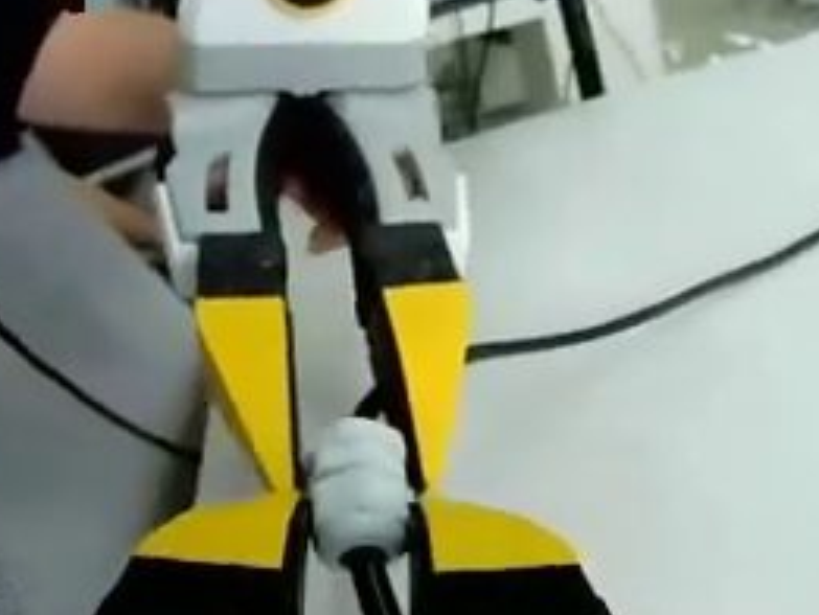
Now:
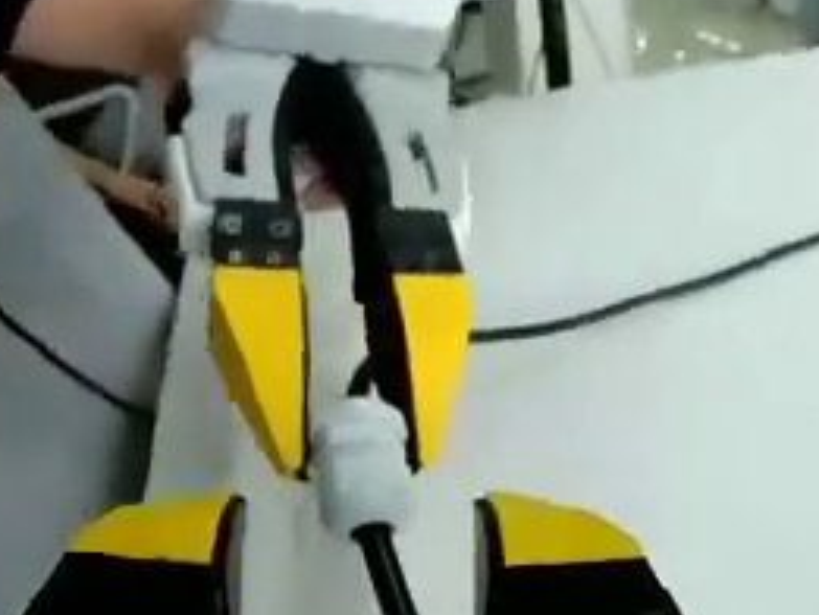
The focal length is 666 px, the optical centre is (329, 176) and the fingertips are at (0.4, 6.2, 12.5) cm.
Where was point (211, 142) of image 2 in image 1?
[194, 184]
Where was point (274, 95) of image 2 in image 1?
[256, 132]
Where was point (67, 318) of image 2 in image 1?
[106, 366]
